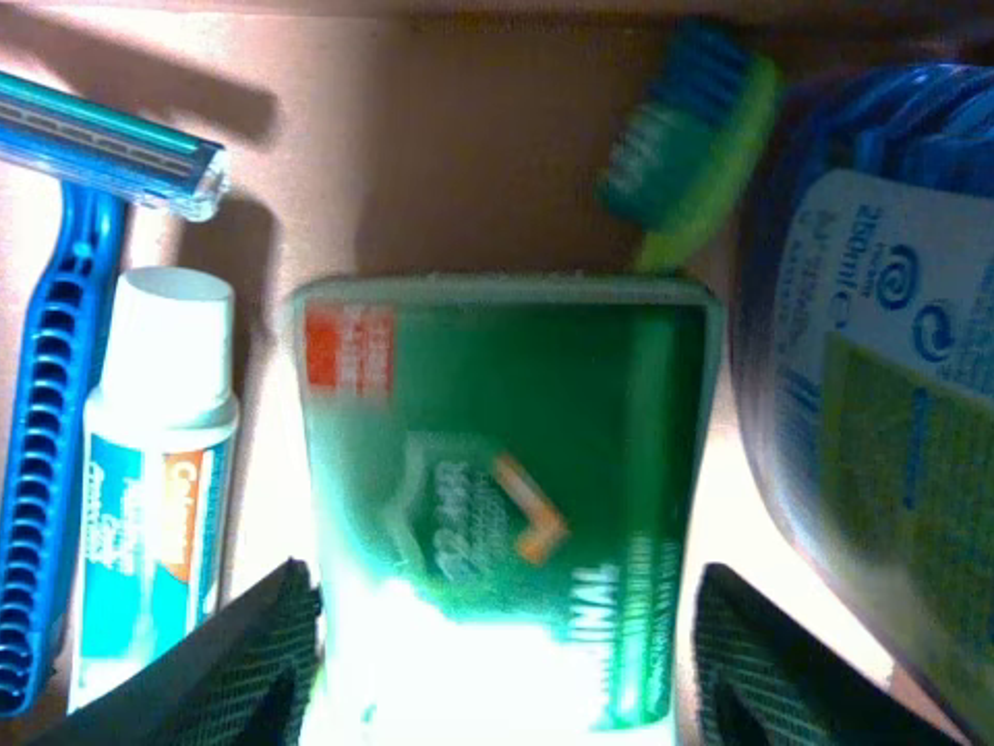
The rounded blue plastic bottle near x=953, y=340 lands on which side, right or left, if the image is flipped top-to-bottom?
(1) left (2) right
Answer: (2)
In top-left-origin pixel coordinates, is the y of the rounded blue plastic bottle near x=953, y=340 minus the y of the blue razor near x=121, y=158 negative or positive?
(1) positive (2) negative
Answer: (1)
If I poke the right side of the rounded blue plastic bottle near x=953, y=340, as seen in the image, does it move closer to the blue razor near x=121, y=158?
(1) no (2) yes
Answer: (2)
